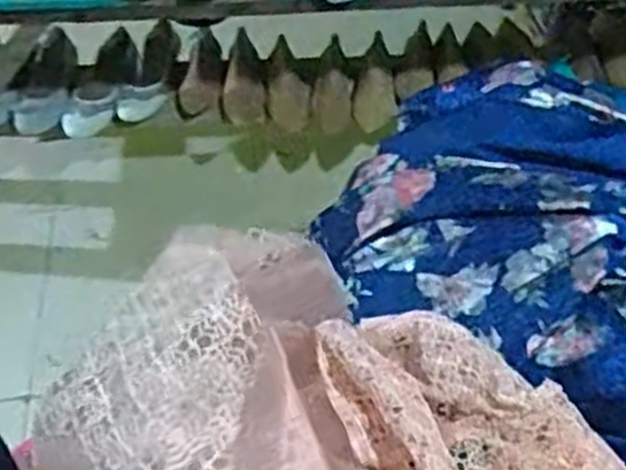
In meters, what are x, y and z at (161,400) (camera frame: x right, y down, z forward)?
(-0.083, 0.091, 0.485)

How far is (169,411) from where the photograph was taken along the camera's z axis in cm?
48.0

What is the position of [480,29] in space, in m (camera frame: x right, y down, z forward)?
(0.362, -0.444, 1.722)

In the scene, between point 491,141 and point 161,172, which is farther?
point 161,172

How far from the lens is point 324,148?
172.2cm

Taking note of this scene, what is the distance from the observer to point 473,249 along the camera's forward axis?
0.811 m

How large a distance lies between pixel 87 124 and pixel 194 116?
0.608 ft

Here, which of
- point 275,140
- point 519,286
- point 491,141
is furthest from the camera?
point 275,140

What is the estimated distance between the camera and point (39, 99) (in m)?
1.522

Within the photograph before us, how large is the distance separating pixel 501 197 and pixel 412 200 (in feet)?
0.315

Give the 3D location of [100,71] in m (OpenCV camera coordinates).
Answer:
(-0.412, -0.321, 1.639)

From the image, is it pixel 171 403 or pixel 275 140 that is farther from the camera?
pixel 275 140

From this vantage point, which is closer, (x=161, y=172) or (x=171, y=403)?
(x=171, y=403)

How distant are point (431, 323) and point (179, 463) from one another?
33.7 cm

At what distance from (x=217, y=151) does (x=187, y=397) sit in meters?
1.348

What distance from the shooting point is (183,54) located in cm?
162.5

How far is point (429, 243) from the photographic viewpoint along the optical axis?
0.844 m

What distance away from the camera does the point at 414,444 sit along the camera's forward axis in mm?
582

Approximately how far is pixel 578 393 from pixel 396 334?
0.562ft

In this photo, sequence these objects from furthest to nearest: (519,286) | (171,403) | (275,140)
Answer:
(275,140), (519,286), (171,403)

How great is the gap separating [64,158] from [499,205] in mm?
1185

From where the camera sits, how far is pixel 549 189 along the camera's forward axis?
825mm

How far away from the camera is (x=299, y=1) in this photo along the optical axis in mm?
1216
